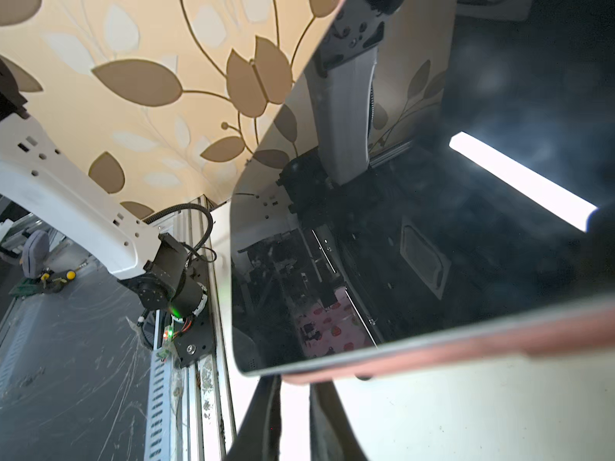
the spot at pixel [41, 365] depth value ... 492 millimeters
the spot at pixel [58, 85] / the spot at pixel [168, 435] distance ... 585 millimeters
depth of the spot at pixel [168, 435] ... 347 millimeters
the spot at pixel [133, 225] depth (from camera) ... 335 millimeters
the spot at pixel [58, 85] camera range ... 447 millimeters
